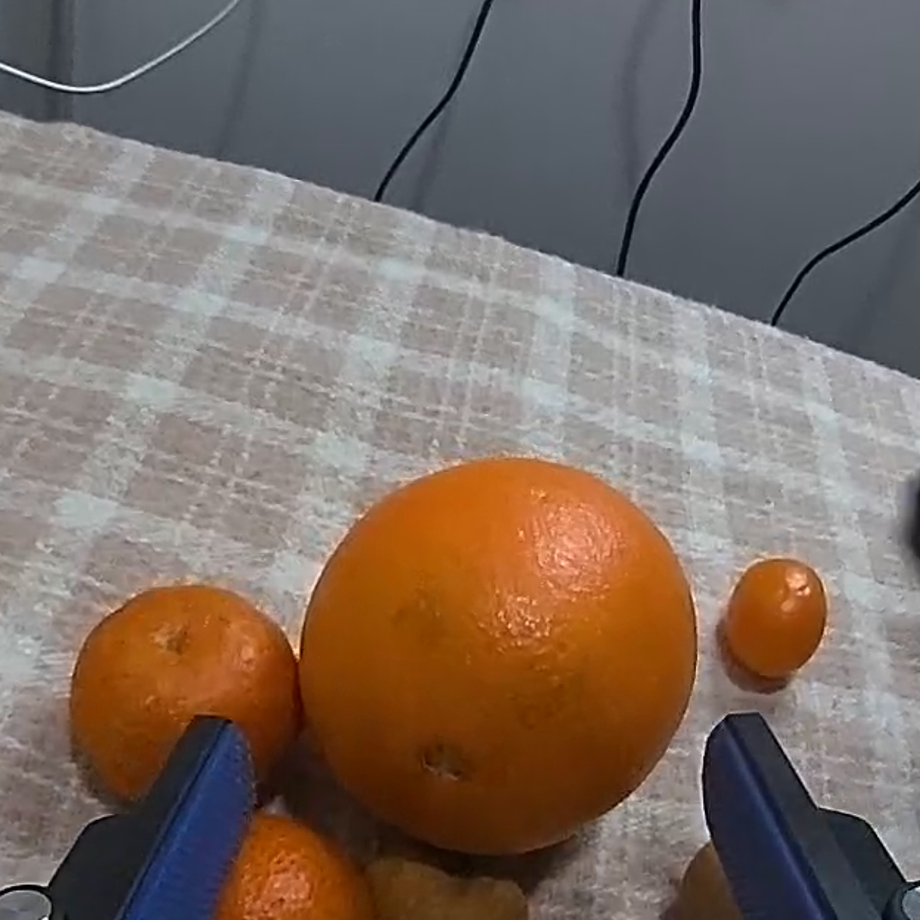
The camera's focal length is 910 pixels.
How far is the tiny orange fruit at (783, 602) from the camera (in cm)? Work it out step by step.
Real size ~ 2.8 cm
Endpoints: (748, 674), (803, 563)
Size in the image = sqrt((803 - 748)**2 + (674 - 563)**2) = 124 px
Distance from the camera = focal length * real size / size in the image = 910 * 2.8 / 124 = 20.5 cm
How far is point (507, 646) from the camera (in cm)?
11.6
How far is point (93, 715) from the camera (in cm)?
12.9
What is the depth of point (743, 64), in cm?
41.2
